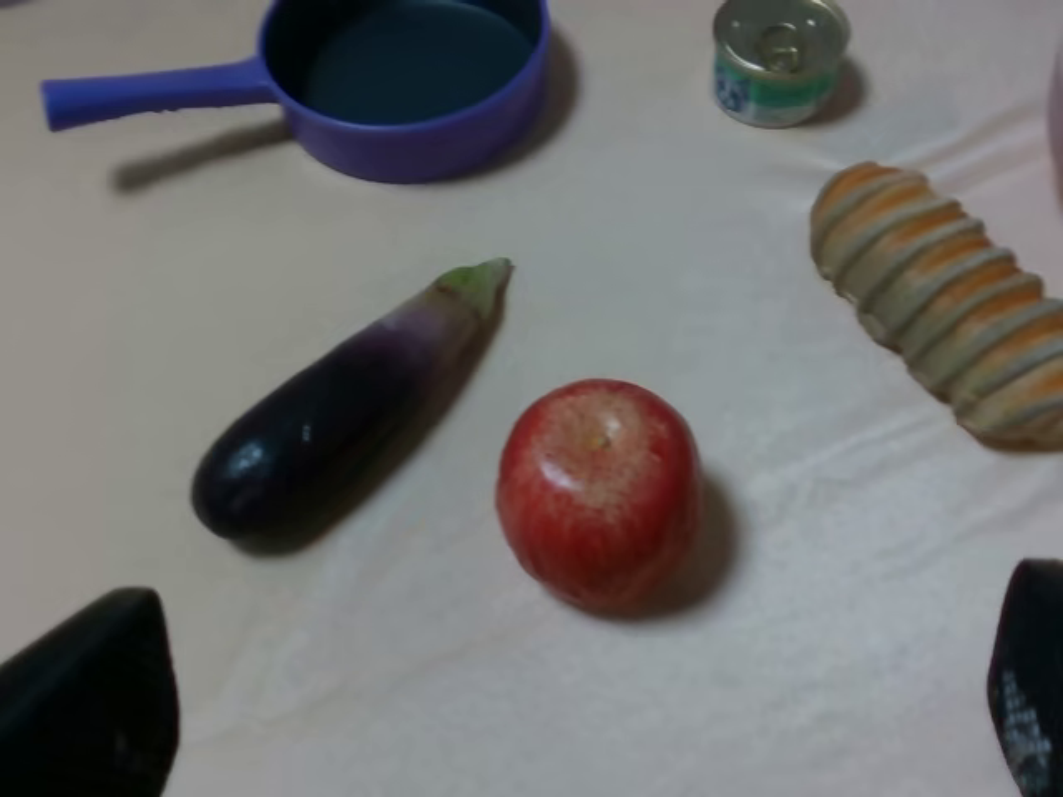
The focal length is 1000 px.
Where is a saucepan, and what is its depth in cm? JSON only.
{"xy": [396, 90], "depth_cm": 49.7}
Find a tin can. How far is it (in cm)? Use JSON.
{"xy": [781, 48], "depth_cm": 47.6}
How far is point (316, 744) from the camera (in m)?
0.368
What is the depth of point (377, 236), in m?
0.470
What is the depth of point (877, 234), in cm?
40.8
